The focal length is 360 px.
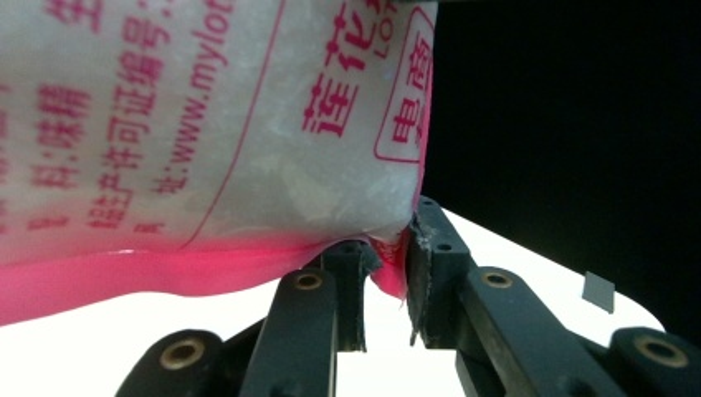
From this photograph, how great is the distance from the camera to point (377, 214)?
0.083m

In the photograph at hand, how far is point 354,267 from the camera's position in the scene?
79 mm

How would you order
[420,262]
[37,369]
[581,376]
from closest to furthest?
[581,376] → [420,262] → [37,369]

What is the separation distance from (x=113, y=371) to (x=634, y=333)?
16.6 cm

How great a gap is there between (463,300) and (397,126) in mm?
38

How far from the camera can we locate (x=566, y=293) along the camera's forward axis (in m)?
0.266

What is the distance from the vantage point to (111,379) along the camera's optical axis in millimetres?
136

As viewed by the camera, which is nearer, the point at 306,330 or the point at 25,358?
the point at 306,330

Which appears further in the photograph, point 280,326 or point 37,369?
point 37,369

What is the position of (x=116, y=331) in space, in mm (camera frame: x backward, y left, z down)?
(-153, 101, 57)

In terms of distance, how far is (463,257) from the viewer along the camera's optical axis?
77 mm

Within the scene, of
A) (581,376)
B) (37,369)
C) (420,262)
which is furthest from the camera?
(37,369)

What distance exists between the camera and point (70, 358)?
13.8 centimetres

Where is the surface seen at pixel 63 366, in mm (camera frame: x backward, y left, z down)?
(-135, 109, 63)

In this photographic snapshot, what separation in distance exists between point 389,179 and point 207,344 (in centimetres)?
4.7

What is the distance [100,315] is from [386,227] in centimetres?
14.6

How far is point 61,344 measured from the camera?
0.464 feet

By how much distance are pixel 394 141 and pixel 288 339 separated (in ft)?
0.140

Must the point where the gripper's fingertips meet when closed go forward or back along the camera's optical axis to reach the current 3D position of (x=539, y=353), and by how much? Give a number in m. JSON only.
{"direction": "back", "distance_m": 0.061}

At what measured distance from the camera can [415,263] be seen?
86mm

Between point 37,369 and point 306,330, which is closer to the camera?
point 306,330

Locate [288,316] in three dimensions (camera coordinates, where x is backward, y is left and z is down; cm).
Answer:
(-6.2, 1.1, 2.0)

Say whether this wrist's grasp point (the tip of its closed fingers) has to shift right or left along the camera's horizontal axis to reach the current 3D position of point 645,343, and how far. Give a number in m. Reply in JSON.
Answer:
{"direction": "right", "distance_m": 0.038}

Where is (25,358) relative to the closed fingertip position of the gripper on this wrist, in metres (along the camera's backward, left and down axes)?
(-0.020, 0.132, 0.052)

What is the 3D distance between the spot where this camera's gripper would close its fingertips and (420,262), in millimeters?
33

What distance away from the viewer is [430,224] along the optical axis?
0.091 m

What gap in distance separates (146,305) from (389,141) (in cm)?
15.4
